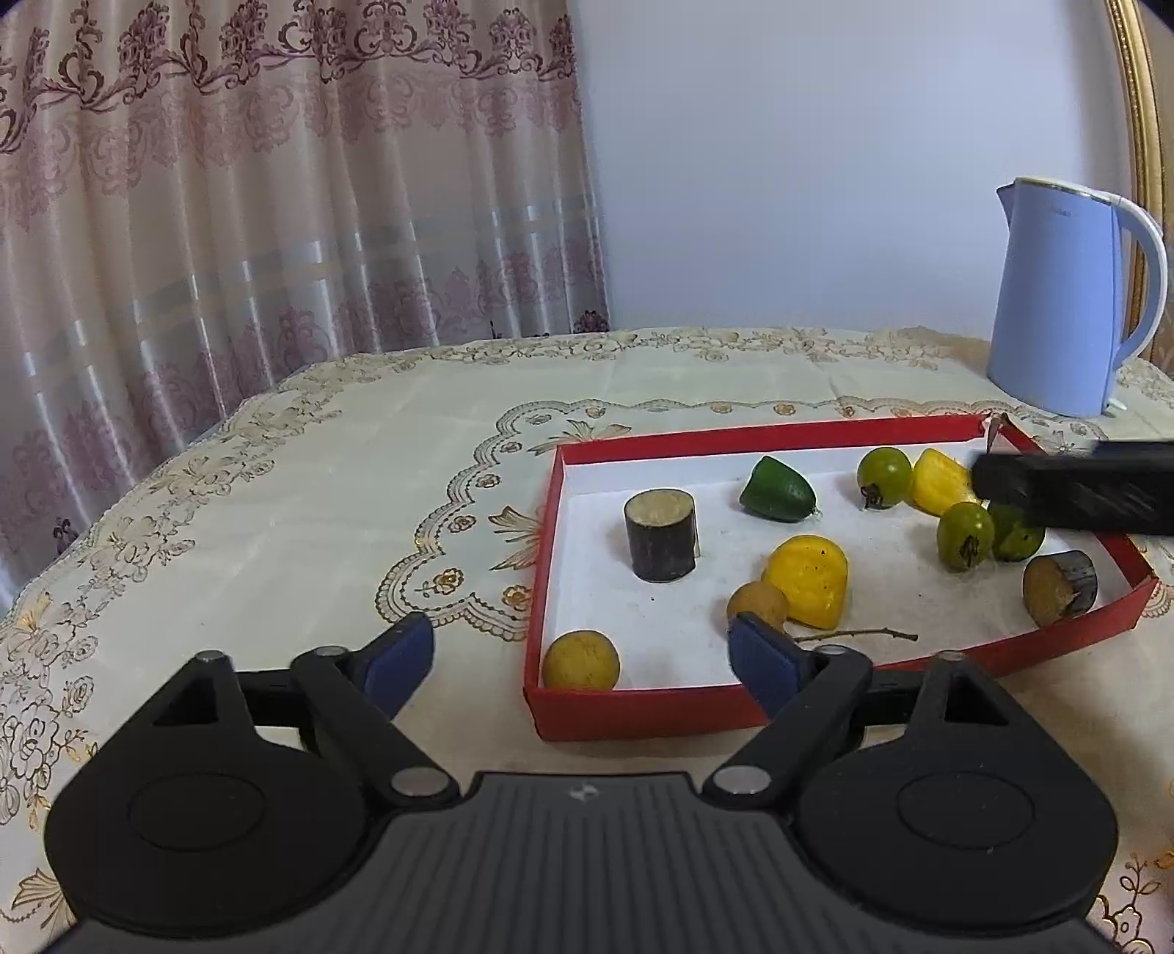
Which would survive longer if the image were gradually cropped from the left: the small round yellow-brown fruit near (x=580, y=660) or the yellow pepper near (x=808, y=568)?
The yellow pepper.

Sweeping your eyes right to left across the picture, which one do you see second, the small round yellow-brown fruit near (x=580, y=660) or the yellow pepper near (x=808, y=568)?
The small round yellow-brown fruit.

